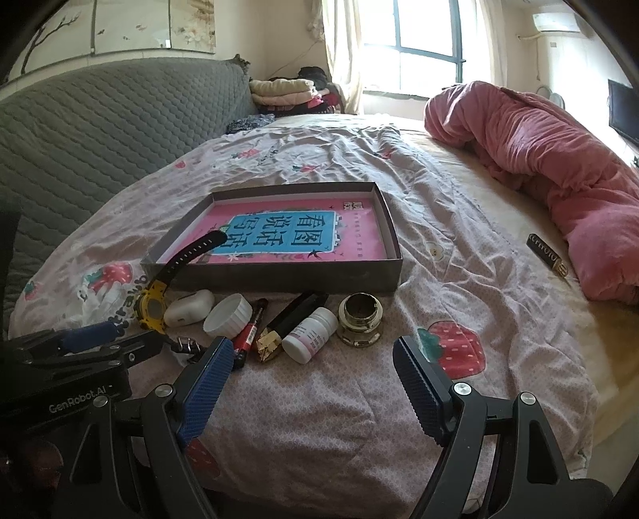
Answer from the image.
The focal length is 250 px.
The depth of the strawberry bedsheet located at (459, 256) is 28cm.
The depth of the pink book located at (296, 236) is 32cm.
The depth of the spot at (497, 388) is 15cm.
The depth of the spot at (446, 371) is 17cm.
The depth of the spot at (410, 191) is 45cm.
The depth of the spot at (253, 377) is 18cm.
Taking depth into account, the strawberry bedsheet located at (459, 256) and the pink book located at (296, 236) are 22cm apart.
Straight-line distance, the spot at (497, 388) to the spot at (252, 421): 20cm.
